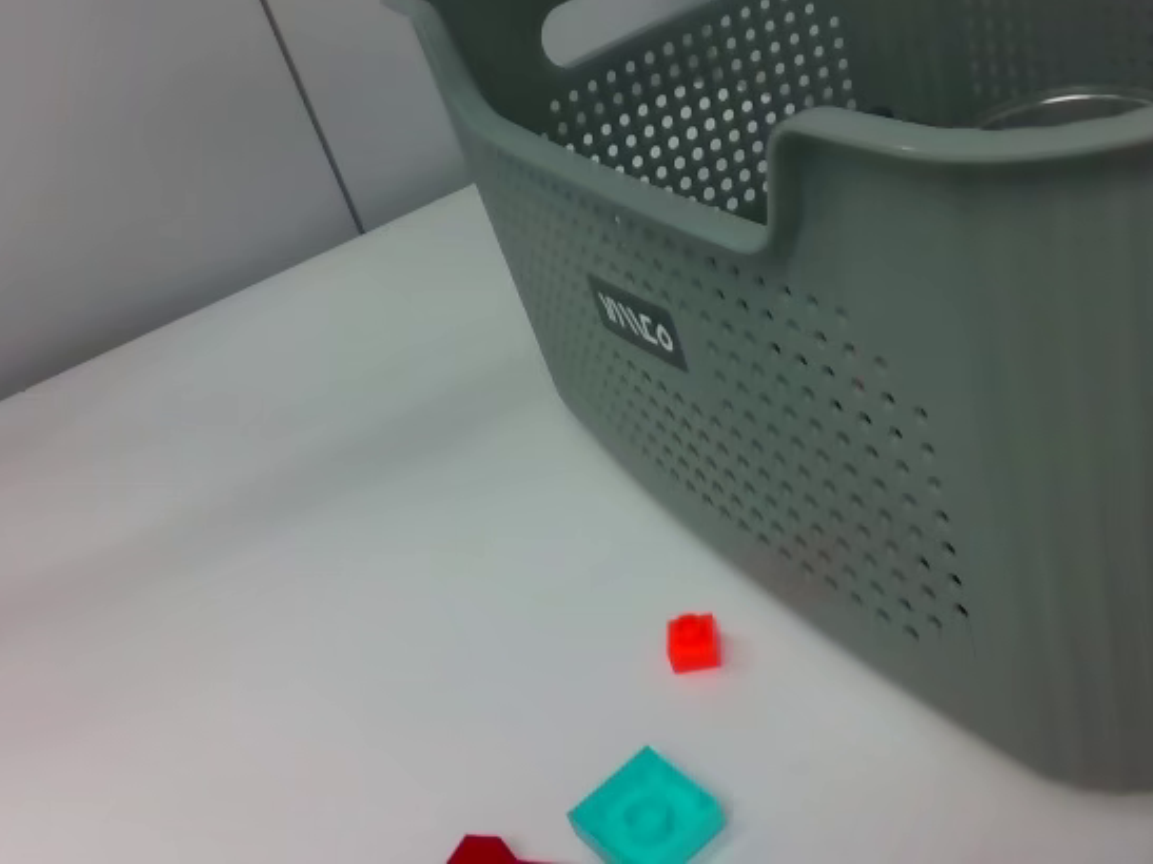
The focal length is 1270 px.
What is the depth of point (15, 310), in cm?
77.1
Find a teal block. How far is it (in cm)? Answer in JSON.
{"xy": [646, 816], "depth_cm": 35.9}
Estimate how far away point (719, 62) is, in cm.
56.8
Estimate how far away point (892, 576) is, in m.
0.34
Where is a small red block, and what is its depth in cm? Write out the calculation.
Location: (694, 633)
Edges: (689, 614), (696, 668)
Span in the image = √((696 − 689)² + (668 − 614)²) = 54 px
Actual span ≈ 1.8 cm
Distance = focal length × actual span / span in the image = 1270 × 1.8 / 54 = 42.3 cm
